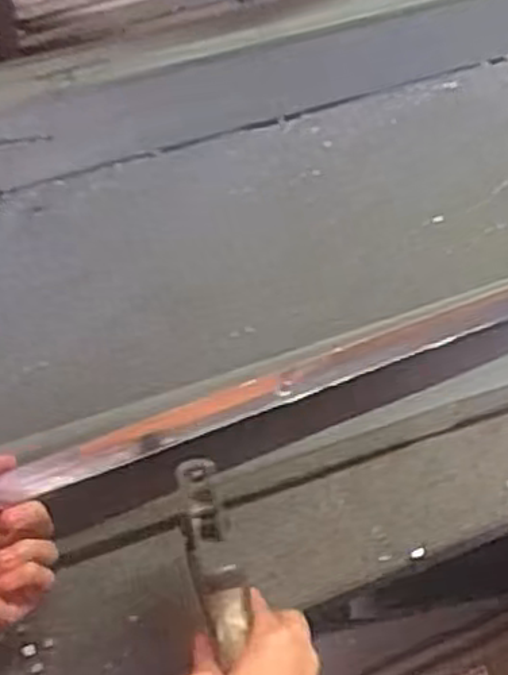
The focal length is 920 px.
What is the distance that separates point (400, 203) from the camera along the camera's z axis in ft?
2.351

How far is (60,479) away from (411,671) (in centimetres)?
91.1

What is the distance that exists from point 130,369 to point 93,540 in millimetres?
139

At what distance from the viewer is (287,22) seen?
71.6cm

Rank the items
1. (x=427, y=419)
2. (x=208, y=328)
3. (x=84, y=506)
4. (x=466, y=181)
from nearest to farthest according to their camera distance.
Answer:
(x=84, y=506) → (x=427, y=419) → (x=208, y=328) → (x=466, y=181)

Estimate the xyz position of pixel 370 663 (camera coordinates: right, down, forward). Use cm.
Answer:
(16.2, 45.5, 123.8)

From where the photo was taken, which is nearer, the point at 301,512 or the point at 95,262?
the point at 301,512

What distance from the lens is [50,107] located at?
66.9 centimetres

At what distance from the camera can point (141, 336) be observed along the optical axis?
657 millimetres

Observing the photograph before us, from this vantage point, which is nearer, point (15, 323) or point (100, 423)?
point (100, 423)

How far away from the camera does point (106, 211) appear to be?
27.75 inches

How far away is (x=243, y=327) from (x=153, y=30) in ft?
0.818

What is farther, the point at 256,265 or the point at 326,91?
the point at 326,91

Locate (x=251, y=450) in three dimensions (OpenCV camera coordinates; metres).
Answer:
(-0.001, 0.069, 0.560)

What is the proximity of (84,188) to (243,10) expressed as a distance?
0.188 meters

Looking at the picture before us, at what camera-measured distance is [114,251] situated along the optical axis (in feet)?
2.270

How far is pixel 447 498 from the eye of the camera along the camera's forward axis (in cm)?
57.6

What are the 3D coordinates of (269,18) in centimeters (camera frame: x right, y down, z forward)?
(1.3, -24.2, 72.1)

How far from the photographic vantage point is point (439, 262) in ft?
2.282

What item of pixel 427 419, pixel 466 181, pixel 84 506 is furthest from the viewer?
pixel 466 181

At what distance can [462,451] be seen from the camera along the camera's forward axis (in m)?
0.601

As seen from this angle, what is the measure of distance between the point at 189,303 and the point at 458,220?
219 millimetres

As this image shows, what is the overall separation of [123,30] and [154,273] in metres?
0.195
